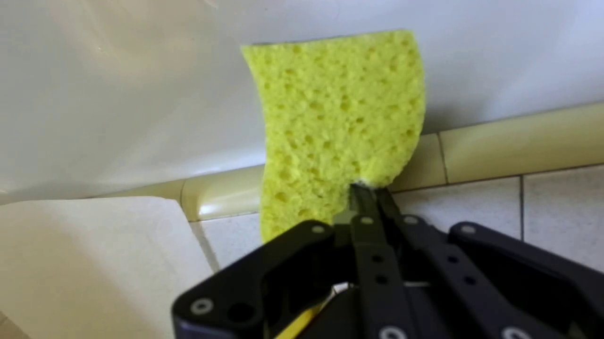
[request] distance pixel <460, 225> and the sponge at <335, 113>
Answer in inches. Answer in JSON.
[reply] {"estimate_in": 2.6}
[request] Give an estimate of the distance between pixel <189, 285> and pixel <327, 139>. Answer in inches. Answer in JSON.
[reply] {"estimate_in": 6.7}
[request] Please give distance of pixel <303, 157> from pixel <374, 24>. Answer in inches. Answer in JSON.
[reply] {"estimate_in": 7.4}
